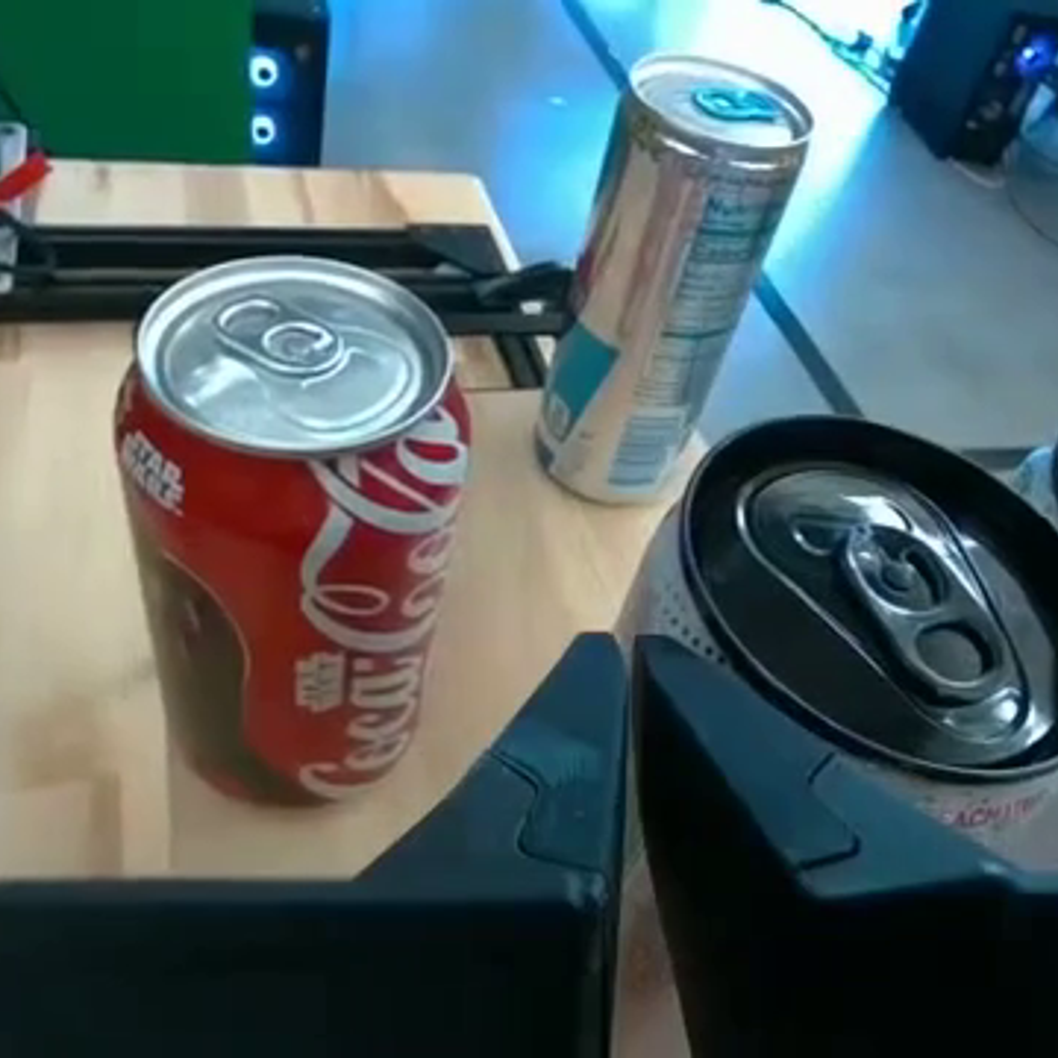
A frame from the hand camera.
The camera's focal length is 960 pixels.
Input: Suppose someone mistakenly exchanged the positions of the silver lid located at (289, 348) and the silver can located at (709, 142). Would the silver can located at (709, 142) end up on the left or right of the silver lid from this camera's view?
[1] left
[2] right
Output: 1
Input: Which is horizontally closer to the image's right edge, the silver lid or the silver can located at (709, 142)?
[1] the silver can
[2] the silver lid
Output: 1
